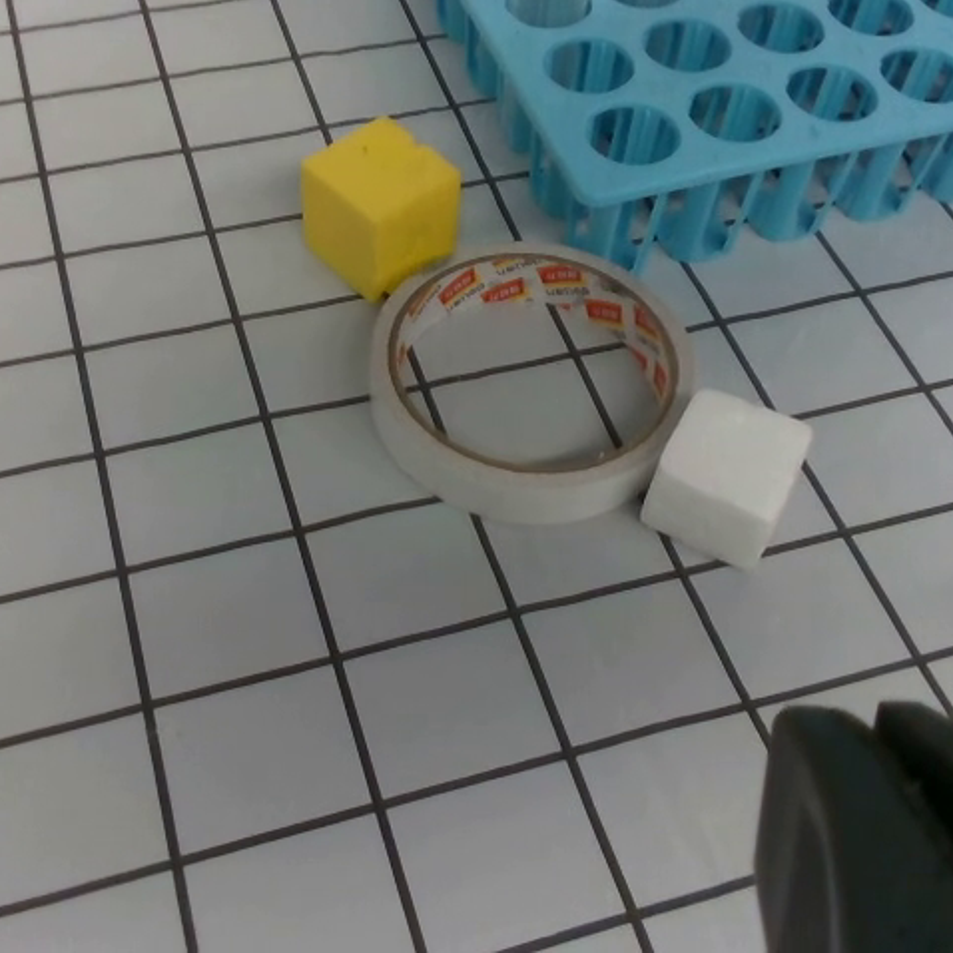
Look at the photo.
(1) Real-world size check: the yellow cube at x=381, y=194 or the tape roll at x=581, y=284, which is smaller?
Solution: the yellow cube
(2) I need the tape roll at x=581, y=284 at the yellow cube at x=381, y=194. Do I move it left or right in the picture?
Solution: left
